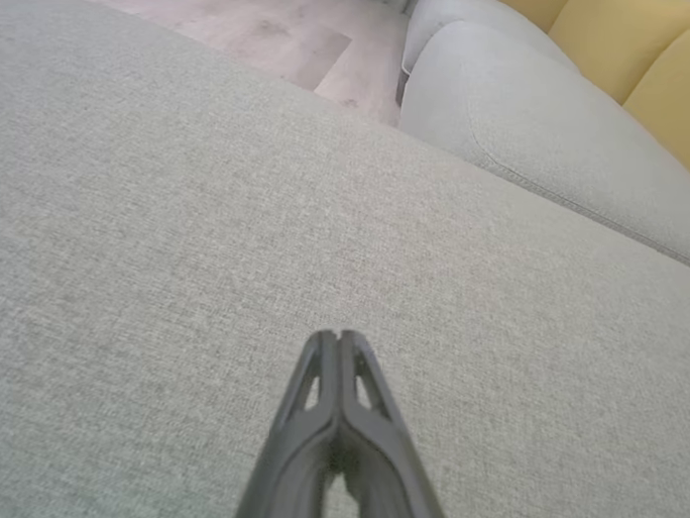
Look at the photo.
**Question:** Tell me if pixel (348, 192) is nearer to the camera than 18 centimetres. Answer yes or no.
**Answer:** no

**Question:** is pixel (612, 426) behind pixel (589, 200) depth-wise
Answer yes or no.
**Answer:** no

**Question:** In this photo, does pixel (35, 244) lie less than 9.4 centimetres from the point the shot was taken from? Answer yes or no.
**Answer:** no

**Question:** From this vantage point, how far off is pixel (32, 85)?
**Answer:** roughly 24.9 centimetres

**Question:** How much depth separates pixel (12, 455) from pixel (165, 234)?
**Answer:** roughly 7.7 centimetres

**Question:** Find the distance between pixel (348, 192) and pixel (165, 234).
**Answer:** roughly 11.1 centimetres

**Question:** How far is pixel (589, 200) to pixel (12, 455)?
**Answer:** roughly 64.7 centimetres

